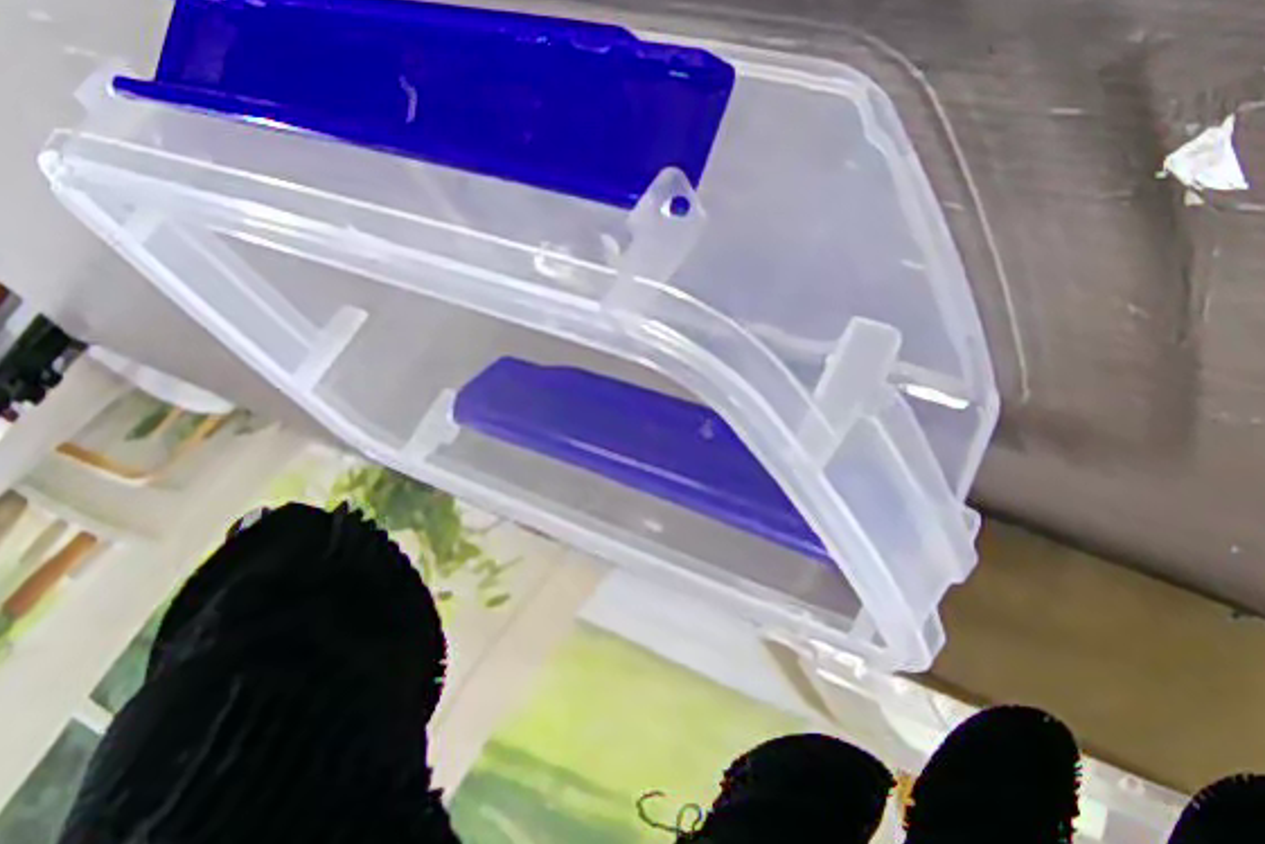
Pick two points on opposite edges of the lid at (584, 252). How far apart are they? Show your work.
Physical size ≈ 19.8 cm
Opposite edges: (157, 71), (992, 425)
Apparent size = √((992 - 157)² + (425 - 71)²) = 907 px
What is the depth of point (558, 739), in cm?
63.6
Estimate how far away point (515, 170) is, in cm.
20.5
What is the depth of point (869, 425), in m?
0.202
